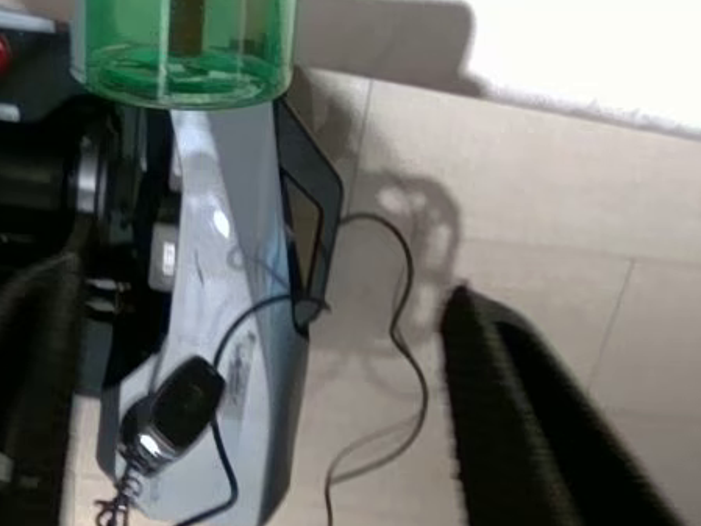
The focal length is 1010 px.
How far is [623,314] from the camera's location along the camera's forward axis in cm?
115.9

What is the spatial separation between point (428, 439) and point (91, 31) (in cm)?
109.7

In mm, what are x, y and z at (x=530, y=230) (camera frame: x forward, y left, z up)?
(1111, -182, 32)

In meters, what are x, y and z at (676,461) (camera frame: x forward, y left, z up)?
(1.259, -0.381, -0.240)

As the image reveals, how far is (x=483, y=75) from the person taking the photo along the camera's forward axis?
289 millimetres

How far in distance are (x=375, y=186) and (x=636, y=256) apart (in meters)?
0.285

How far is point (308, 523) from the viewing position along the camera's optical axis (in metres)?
1.290

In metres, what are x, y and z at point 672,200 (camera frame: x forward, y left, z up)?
(1.097, -0.319, 0.060)

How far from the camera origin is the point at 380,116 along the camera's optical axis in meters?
1.053

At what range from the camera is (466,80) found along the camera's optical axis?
29.0 centimetres

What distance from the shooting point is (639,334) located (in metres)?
1.172

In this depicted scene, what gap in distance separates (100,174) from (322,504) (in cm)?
60.7

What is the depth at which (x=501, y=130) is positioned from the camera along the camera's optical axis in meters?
1.062

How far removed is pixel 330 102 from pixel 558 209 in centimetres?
26.3

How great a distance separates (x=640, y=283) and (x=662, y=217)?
0.079 metres

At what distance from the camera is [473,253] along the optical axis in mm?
1127

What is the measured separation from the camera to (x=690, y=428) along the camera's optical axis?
123.6cm

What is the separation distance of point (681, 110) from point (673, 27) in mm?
23
